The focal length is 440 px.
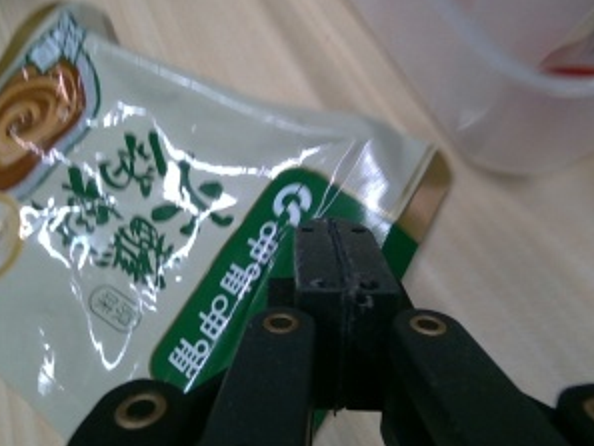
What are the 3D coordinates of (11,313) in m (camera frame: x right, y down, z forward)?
(-0.092, 0.029, 0.136)

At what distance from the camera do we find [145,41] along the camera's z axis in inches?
7.08

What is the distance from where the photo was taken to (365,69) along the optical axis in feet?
0.534

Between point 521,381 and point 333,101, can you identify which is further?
point 333,101

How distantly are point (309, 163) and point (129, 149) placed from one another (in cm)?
6.2

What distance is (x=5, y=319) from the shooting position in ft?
0.446

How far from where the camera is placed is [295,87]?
162mm

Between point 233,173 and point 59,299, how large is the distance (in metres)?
0.069

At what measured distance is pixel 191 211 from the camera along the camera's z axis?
142mm

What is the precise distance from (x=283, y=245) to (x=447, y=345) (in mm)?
67

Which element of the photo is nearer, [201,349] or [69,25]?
[201,349]

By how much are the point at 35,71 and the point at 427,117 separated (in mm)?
144

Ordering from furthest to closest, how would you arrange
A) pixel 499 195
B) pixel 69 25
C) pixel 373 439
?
1. pixel 69 25
2. pixel 499 195
3. pixel 373 439

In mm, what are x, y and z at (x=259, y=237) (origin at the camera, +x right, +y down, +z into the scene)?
(-12, 4, 136)

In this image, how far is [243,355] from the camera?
0.208ft

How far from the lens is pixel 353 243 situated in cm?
9.3

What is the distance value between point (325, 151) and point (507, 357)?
82 mm

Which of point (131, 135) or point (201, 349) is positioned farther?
point (131, 135)

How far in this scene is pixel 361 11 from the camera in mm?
163

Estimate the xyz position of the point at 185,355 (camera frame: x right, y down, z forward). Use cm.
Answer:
(-3.2, 3.8, 12.5)

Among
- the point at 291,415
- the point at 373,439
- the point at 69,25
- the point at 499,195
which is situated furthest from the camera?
the point at 69,25

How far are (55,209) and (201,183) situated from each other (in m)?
0.052

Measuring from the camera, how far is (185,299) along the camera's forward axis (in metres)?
0.132
